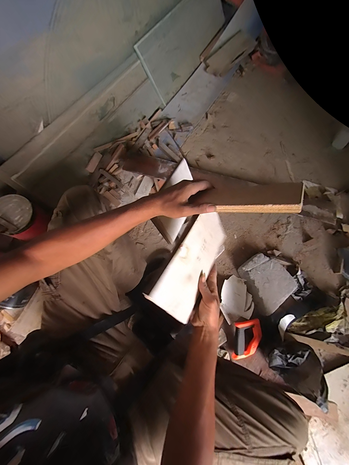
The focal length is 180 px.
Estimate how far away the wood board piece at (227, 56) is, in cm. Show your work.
Opposite edges: (208, 73), (250, 36)
Actual size ≈ 38.1 cm
Size in pixels = √((250 - 208)² + (73 - 36)²) = 56 px
Distance = focal length · actual size / size in pixels = 180 · 38.1 / 56 = 122.5 cm
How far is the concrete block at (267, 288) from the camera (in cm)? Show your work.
Opposite edges: (246, 261), (282, 304)
Actual size ≈ 23.8 cm
Size in pixels = √((282 - 246)² + (304 - 261)²) = 56 px
Distance = focal length · actual size / size in pixels = 180 · 23.8 / 56 = 76.5 cm
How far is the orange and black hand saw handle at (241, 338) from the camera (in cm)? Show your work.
Opposite edges: (248, 320), (244, 358)
Actual size ≈ 14.4 cm
Size in pixels = √((248 - 244)² + (358 - 320)²) = 38 px
Distance = focal length · actual size / size in pixels = 180 · 14.4 / 38 = 68.2 cm
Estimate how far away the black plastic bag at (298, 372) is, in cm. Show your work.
Opposite edges: (269, 353), (327, 411)
Actual size ≈ 27.6 cm
Size in pixels = √((327 - 269)² + (411 - 353)²) = 82 px
Distance = focal length · actual size / size in pixels = 180 · 27.6 / 82 = 60.6 cm
